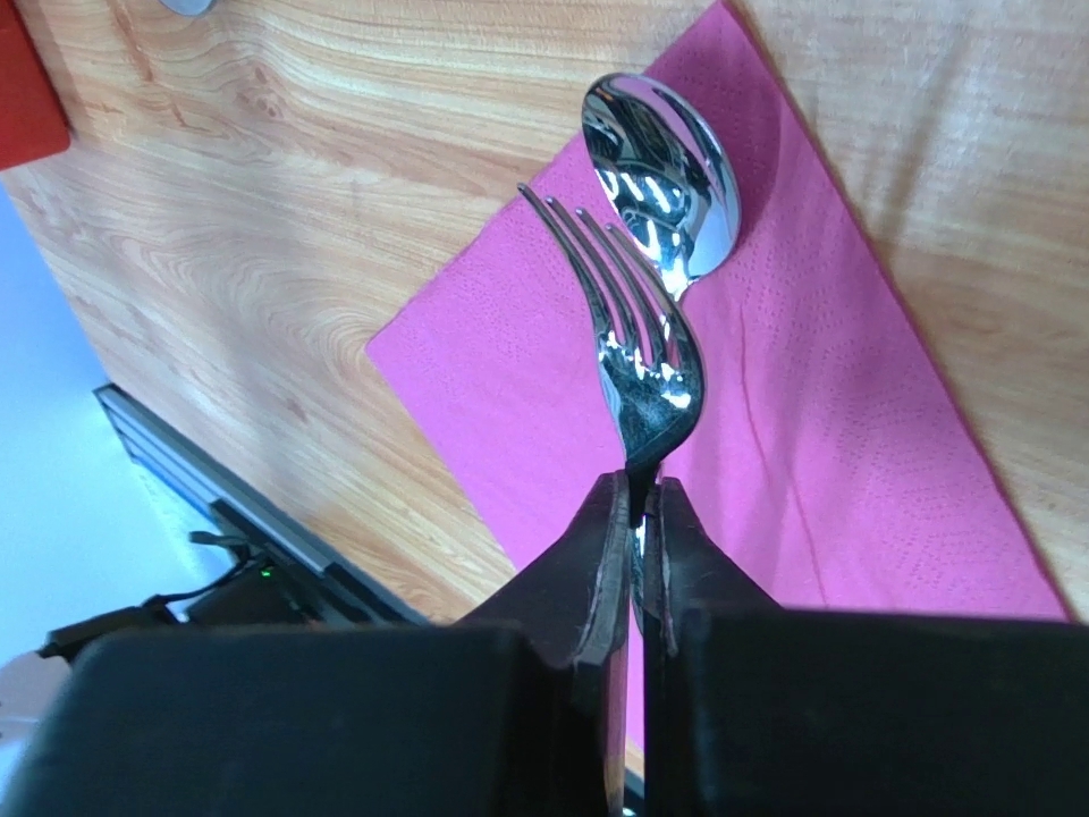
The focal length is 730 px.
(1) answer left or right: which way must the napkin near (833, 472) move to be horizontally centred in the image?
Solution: left
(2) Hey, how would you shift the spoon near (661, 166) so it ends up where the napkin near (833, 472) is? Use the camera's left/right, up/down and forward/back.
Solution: right: 1.6 inches / down: 2.4 inches / forward: 1.2 inches
